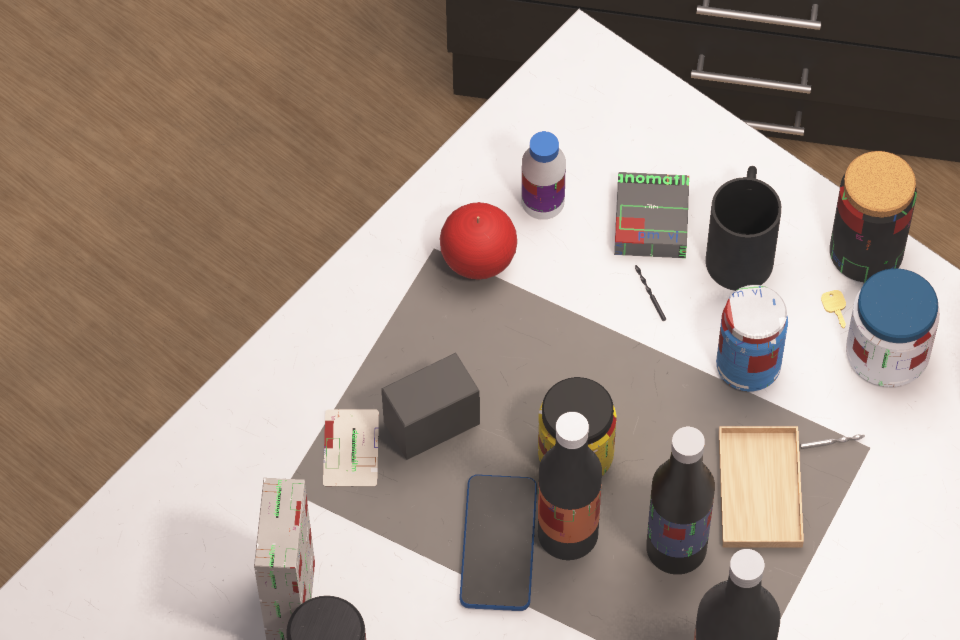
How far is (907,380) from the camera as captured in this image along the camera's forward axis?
319.0 cm

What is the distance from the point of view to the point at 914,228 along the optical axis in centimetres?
438.3

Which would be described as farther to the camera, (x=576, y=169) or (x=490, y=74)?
(x=490, y=74)

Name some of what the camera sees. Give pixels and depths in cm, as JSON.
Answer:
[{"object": "bottle", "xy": [543, 177], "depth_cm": 322.9}, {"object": "jar", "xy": [752, 338], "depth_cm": 310.1}]

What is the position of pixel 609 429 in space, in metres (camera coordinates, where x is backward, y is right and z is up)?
(-3.086, 0.126, -0.107)

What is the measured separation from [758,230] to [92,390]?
1.301m

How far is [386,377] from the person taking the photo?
3210mm

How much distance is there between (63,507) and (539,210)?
1.148m

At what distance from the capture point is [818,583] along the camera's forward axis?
309.7cm

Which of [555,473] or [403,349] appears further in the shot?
[403,349]

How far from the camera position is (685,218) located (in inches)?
128.65

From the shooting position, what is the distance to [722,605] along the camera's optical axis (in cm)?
283.6

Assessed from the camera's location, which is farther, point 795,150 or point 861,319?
point 795,150

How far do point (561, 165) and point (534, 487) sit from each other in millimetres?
339

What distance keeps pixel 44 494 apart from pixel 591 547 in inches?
50.60

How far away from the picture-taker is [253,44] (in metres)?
4.539

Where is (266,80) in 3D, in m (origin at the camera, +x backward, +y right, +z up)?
(-4.509, -0.305, 0.342)

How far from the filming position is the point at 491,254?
126.37 inches
